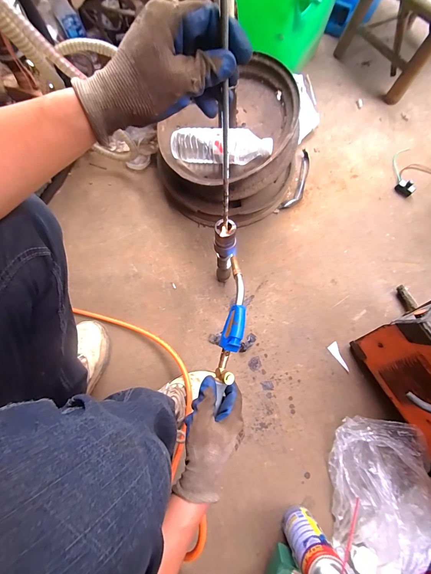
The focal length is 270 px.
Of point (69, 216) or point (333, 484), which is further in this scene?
point (69, 216)

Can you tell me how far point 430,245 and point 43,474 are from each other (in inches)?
36.37

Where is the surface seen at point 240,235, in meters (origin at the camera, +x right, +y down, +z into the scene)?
(0.066, -0.138, 0.732)

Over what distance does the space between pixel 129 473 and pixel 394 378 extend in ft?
1.879

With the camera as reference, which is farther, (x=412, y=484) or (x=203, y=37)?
(x=412, y=484)

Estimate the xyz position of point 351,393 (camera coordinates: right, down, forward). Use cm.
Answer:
(31.1, 24.3, 62.2)

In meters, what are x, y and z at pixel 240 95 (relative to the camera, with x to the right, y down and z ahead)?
(0.061, -0.464, 0.661)

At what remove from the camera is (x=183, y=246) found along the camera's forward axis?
72.8cm

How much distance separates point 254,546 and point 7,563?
0.619 m

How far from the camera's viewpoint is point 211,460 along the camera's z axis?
34.7 centimetres

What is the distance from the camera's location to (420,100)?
35.15 inches

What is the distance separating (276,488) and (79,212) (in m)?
0.822

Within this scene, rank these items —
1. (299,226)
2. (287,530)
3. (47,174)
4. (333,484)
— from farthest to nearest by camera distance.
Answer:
(299,226) → (333,484) → (287,530) → (47,174)

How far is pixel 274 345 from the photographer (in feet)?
2.136

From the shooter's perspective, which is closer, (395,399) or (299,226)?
(395,399)

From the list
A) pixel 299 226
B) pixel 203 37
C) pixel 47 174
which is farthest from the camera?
pixel 299 226

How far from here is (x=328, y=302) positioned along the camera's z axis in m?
0.685

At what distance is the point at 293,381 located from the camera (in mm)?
627

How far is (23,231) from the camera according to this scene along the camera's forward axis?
0.315 meters

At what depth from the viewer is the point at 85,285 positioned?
0.698 metres

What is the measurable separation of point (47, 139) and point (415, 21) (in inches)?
54.25

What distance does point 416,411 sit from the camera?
0.521m

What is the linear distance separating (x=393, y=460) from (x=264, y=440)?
0.858ft
